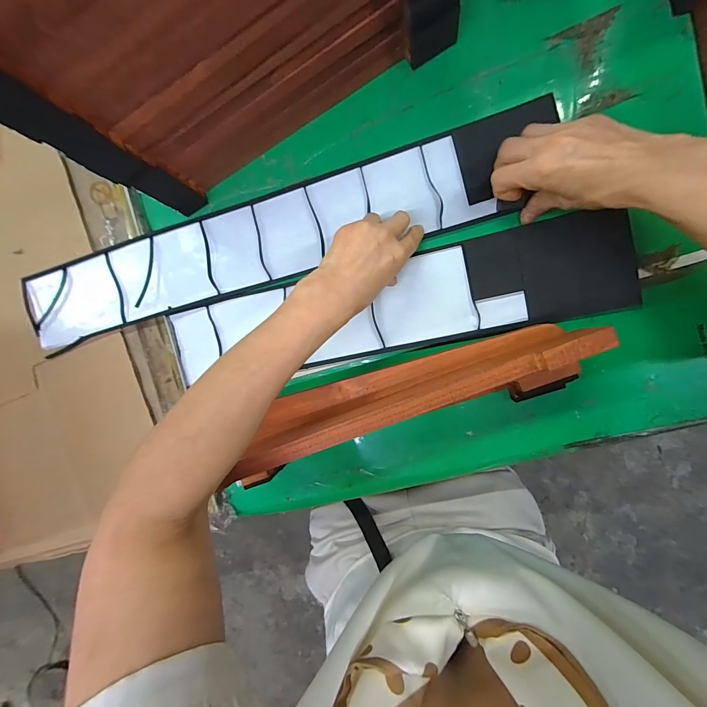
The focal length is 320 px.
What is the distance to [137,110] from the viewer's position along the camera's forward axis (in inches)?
10.22

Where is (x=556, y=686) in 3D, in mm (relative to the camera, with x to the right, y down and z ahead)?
(97, 160, 154)

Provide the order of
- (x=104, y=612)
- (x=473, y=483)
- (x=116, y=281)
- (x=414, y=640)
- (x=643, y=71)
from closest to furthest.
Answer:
(x=104, y=612) < (x=414, y=640) < (x=643, y=71) < (x=116, y=281) < (x=473, y=483)

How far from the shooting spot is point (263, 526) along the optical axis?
45.70 inches

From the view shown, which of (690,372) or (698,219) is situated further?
(690,372)

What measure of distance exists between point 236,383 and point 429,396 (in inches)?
5.67

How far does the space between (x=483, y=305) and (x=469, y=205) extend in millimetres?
104

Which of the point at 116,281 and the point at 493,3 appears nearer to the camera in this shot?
the point at 493,3

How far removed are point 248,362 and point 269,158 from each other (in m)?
0.272

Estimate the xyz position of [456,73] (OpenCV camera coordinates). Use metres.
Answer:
(0.104, -0.284, 0.325)

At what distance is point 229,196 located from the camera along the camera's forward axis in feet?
1.241

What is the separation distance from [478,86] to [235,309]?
1.145ft

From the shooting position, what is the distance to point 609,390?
0.319m

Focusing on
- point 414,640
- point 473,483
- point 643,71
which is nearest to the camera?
point 414,640

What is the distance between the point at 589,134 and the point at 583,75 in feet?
0.431

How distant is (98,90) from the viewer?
23.4cm

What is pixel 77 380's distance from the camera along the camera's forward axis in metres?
0.414

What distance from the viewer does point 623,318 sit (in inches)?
12.29

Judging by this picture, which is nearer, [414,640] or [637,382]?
[414,640]

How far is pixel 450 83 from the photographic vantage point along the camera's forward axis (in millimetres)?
327

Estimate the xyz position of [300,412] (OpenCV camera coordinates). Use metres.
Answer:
(-0.053, 0.060, 0.324)

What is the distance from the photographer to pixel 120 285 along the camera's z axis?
394 mm

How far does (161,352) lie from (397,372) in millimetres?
294
